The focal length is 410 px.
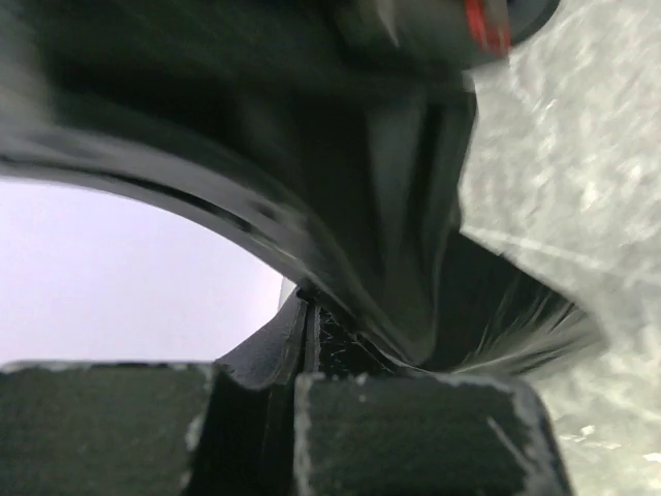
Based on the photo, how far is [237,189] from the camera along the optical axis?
67mm

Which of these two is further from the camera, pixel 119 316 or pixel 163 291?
pixel 163 291

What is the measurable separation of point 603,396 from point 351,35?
0.393 metres

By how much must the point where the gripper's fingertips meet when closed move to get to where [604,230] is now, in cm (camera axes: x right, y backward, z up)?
(26.2, -22.3, 3.6)

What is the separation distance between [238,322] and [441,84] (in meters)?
0.641

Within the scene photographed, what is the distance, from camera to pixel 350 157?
88 mm

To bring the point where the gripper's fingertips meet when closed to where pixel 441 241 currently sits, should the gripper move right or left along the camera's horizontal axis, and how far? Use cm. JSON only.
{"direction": "right", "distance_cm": 3.9}

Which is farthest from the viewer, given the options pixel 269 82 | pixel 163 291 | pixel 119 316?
pixel 163 291

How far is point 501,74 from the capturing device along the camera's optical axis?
0.497 meters

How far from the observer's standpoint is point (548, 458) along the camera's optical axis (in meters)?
0.030

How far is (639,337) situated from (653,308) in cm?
2.6

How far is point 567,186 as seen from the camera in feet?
1.334

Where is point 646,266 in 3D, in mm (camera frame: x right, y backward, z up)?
(271, -342, -13)

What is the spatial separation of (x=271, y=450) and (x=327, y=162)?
5.3cm

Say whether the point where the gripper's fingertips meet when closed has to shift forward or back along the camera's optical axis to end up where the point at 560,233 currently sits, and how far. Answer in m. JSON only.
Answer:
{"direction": "forward", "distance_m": 0.251}

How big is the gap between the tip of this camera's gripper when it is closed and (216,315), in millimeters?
547

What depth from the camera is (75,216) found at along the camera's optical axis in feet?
1.726

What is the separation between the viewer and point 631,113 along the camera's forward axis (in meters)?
0.379

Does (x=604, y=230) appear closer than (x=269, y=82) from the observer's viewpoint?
No

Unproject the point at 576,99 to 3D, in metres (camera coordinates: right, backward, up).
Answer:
(0.261, -0.421, 0.159)

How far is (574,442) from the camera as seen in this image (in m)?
0.349

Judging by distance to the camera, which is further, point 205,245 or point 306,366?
point 205,245

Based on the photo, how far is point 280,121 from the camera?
0.069 meters

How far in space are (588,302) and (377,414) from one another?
411mm

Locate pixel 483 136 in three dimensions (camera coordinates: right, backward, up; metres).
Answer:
(0.190, -0.496, 0.140)

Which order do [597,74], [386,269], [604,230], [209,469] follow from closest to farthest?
[209,469]
[386,269]
[604,230]
[597,74]
